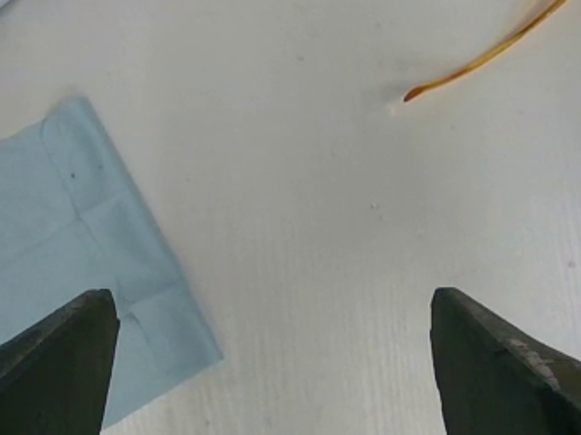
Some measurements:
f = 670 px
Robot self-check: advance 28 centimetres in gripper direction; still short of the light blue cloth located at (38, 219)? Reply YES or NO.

NO.

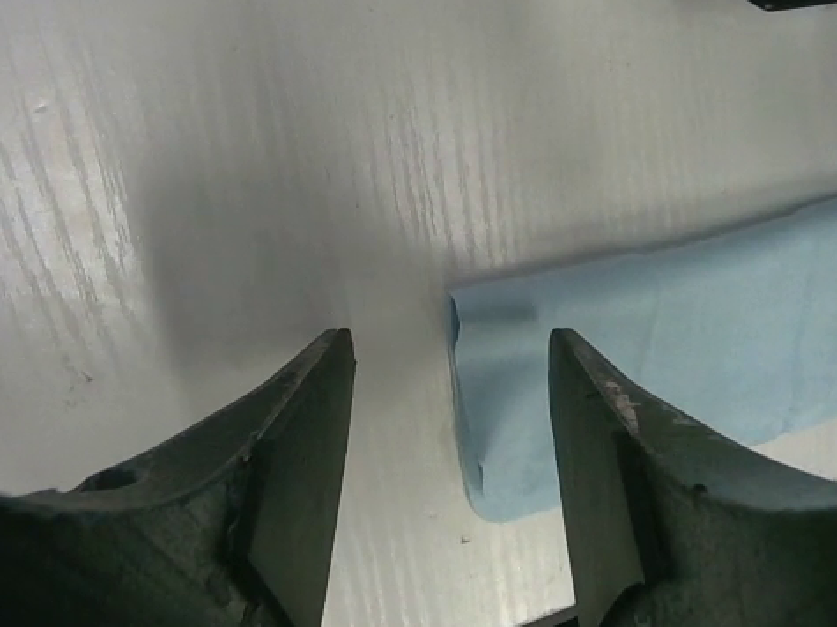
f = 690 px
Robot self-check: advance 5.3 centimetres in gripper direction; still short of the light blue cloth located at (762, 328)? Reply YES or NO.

NO.

